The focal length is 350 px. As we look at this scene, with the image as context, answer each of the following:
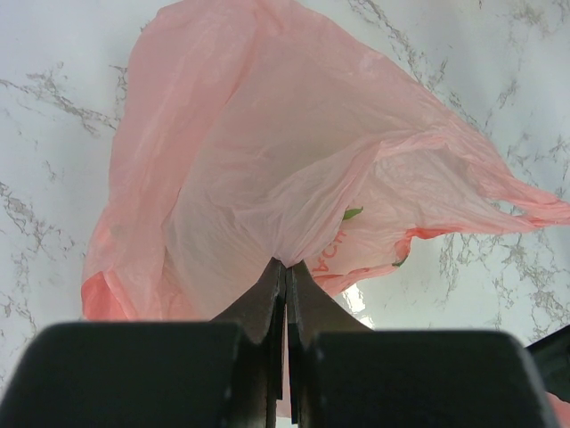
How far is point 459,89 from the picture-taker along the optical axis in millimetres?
393

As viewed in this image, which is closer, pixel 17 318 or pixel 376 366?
pixel 376 366

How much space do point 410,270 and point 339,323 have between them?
0.34 meters

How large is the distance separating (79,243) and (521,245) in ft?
1.59

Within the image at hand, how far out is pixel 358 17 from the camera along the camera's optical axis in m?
0.37

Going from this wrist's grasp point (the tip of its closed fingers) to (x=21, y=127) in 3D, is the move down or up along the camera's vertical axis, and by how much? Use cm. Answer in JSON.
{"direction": "up", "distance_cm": 10.0}

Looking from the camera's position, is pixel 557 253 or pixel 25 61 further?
pixel 557 253

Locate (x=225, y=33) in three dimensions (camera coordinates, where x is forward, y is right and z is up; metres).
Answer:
(0.249, -0.046, 0.131)

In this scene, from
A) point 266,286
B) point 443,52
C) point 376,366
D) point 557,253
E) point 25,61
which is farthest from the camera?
point 557,253

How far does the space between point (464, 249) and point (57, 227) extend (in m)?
0.43

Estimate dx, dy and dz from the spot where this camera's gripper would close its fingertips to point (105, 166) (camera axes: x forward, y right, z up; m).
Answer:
(0.181, -0.174, 0.065)

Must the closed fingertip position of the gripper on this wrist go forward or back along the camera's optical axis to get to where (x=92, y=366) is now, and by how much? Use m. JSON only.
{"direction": "back", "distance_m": 0.118}

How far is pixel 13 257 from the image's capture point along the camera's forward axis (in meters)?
0.32

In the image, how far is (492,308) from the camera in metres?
0.41

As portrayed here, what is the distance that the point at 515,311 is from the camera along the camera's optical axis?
1.372 feet

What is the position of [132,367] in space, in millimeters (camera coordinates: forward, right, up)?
(31, -14, -14)

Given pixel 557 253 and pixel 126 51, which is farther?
pixel 557 253

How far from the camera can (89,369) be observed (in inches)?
1.23

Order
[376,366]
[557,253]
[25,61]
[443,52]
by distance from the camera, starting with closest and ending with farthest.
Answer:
[376,366], [25,61], [443,52], [557,253]

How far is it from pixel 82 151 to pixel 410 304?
37.4 cm

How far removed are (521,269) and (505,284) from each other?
0.03m

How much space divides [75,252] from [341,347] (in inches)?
14.28

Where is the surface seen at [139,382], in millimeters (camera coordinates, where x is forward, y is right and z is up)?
(31, -13, -15)

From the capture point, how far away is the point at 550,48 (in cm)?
41.2

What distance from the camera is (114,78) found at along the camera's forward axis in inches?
12.93

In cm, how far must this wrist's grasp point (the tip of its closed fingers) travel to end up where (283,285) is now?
3.9

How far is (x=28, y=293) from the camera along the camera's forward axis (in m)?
0.32
